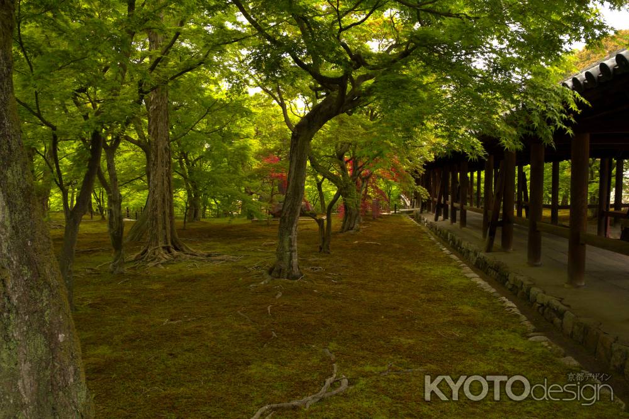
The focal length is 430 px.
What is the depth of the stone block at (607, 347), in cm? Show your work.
Edges: (609, 334), (601, 360)
Physical size ≈ 30.7 cm
Apparent size = √((609 − 601)² + (360 − 334)²) = 27 px
Depth = focal length × physical size ÷ apparent size = 430 × 30.7 ÷ 27 = 488.9 cm
